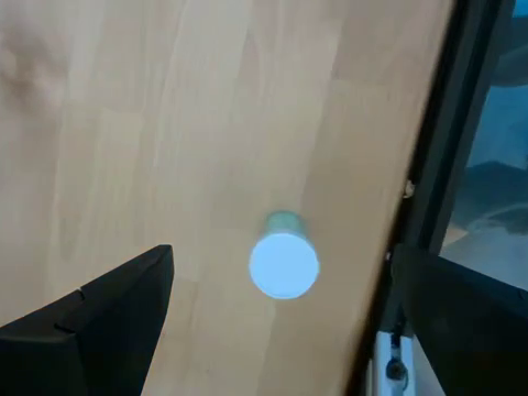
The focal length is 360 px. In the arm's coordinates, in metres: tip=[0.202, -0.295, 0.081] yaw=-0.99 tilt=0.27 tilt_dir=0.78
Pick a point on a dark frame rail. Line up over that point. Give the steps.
Dark frame rail: pixel (437, 165)
Where the gripper would land: (278, 246)
Error right in the image ≈ 0.084 m
Error up in the image ≈ 0.031 m
Image right, in the arm's axes = (cos(yaw), sin(yaw)) = (cos(-0.99), sin(-0.99)) = (0.549, -0.836)
Image up, in the arm's axes = (-sin(yaw), cos(yaw)) = (0.836, 0.549)
Move = error right * image right + error up * image up = 0.084 * (0.549, -0.836) + 0.031 * (0.836, 0.549) = (0.072, -0.053) m
New position = tip + move = (0.202, -0.295) + (0.072, -0.053) = (0.274, -0.348) m
Length of the move = sqrt(0.072^2 + (-0.053)^2) = 0.089 m
Lined up to begin with (within 0.02 m)? 0.089 >= 0.02, so no
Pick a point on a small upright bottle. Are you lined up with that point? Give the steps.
Small upright bottle: pixel (285, 264)
Where the gripper would land: (278, 246)
Error right in the image ≈ 0.004 m
Error up in the image ≈ -0.007 m
Image right, in the arm's axes = (cos(yaw), sin(yaw)) = (cos(-0.99), sin(-0.99)) = (0.549, -0.836)
Image up, in the arm's axes = (-sin(yaw), cos(yaw)) = (0.836, 0.549)
Move = error right * image right + error up * image up = 0.004 * (0.549, -0.836) + (-0.007) * (0.836, 0.549) = (-0.004, -0.007) m
New position = tip + move = (0.202, -0.295) + (-0.004, -0.007) = (0.198, -0.302) m
Length of the move = sqrt((-0.004)^2 + (-0.007)^2) = 0.008 m
Lined up (within 0.02 m)? 0.008 < 0.02, so yes
